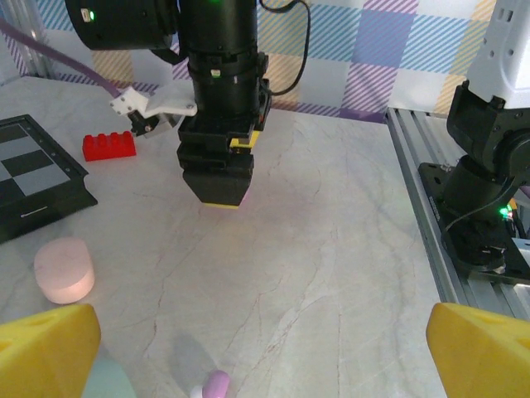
Work out which of the red brick at [108, 146] and the purple earbud at [215, 385] is closer to the camera.
=> The purple earbud.
So how long's the red brick at [108, 146]?
=> 6.5 cm.
